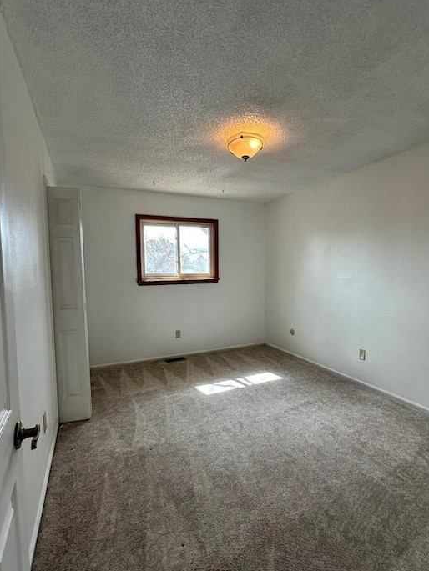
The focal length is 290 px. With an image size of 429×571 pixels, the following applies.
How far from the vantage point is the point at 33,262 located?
185 cm

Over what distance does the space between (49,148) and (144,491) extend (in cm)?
289

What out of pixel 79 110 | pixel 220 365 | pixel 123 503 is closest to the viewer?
pixel 123 503

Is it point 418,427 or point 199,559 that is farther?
point 418,427

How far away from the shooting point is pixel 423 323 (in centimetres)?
265

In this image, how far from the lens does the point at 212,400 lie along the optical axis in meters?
2.94

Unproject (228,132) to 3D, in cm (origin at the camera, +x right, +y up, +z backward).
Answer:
(12, 123, -239)

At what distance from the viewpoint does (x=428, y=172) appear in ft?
8.49

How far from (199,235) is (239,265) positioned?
84 centimetres

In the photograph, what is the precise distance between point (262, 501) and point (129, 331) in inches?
117

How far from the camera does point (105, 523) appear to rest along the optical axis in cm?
154

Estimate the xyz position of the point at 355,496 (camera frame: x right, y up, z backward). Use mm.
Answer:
(837, -1249, -1675)

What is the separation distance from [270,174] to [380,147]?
1163mm

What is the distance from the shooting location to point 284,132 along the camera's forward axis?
7.84 feet

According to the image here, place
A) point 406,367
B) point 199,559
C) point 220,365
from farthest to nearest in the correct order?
point 220,365 > point 406,367 > point 199,559

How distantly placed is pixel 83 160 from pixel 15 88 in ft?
4.93

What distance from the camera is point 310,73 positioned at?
1.68m

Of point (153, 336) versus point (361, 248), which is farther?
point (153, 336)

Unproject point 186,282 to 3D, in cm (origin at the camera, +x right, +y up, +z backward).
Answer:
(-41, 4, -442)

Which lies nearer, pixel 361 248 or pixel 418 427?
pixel 418 427

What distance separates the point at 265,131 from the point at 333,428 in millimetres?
2506

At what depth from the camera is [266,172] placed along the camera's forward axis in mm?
3354

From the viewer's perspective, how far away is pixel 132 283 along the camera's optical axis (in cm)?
419
